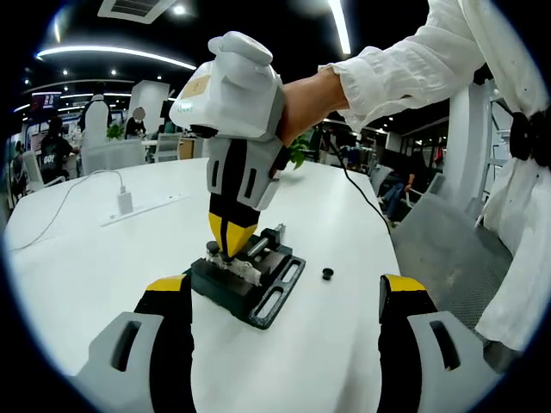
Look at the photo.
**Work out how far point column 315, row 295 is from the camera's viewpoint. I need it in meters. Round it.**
0.23 meters

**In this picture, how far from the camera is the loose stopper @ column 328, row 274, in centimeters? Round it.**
26 centimeters

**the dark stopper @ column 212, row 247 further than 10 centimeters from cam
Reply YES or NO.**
YES

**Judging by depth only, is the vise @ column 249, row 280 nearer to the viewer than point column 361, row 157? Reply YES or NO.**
YES

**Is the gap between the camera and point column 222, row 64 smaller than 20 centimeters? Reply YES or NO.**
YES

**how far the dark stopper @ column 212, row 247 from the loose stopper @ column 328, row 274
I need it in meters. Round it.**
0.18 meters

